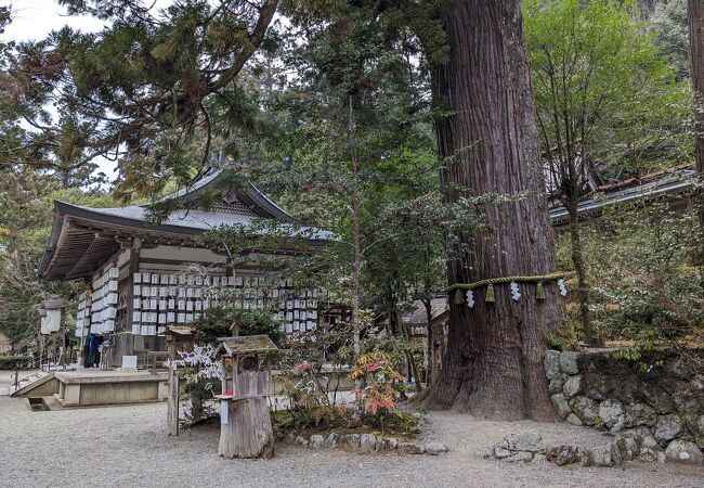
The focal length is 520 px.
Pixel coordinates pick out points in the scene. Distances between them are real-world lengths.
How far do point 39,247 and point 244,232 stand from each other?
19.3 metres

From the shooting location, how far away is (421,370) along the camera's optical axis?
11547mm

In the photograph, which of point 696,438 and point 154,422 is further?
point 154,422

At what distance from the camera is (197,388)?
5.96m

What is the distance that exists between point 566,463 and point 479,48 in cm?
468

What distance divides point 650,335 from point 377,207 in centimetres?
280

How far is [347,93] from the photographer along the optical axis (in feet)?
17.9

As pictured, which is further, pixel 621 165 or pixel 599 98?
pixel 621 165

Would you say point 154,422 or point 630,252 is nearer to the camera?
point 630,252

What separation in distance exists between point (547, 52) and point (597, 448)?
5.15 meters

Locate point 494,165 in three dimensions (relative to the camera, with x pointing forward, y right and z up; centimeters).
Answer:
(605, 166, 92)

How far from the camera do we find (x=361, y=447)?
15.4ft

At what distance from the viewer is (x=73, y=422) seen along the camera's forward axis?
7051mm

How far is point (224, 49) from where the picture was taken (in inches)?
202

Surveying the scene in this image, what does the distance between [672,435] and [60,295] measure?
21.4 metres

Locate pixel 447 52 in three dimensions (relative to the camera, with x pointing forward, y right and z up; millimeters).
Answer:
(6375, 1180, 2353)

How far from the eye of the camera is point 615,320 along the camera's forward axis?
14.5 ft

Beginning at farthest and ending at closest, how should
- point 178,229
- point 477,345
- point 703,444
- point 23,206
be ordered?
point 23,206
point 178,229
point 477,345
point 703,444

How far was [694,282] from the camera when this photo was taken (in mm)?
4102

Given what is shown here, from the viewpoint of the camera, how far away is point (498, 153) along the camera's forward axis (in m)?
6.06

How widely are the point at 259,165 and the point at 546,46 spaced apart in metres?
4.35

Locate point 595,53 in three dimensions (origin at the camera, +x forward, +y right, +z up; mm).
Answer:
(6859, 3221, 2518)

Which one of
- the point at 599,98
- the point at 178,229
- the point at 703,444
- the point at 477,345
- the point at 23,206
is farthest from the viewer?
the point at 23,206
